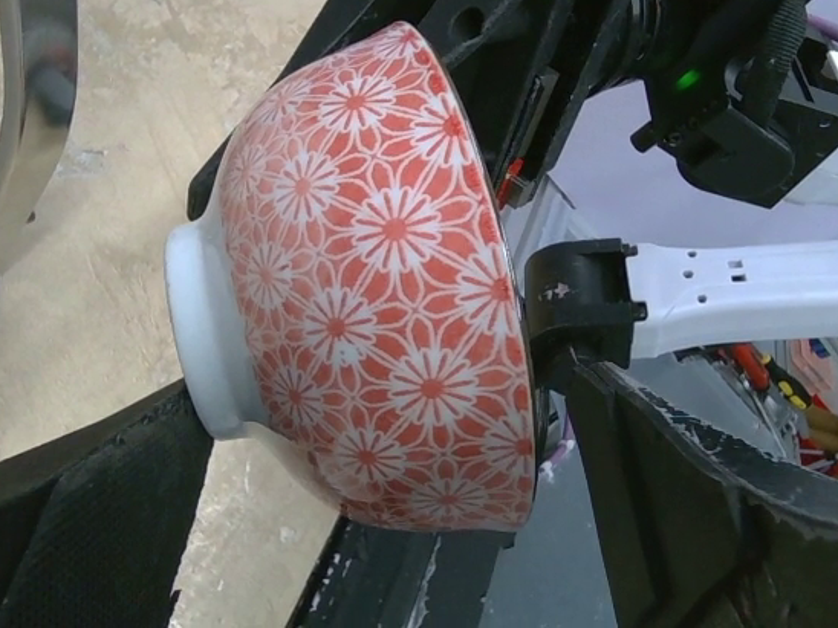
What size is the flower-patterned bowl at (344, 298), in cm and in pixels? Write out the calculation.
Physical span ≈ 8.6 cm
Edges: (288, 77), (397, 527)
Span in the image = √((397 - 288)² + (527 - 77)²) = 463 px
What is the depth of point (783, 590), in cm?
6.5
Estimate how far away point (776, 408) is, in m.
0.90
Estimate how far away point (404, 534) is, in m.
0.41
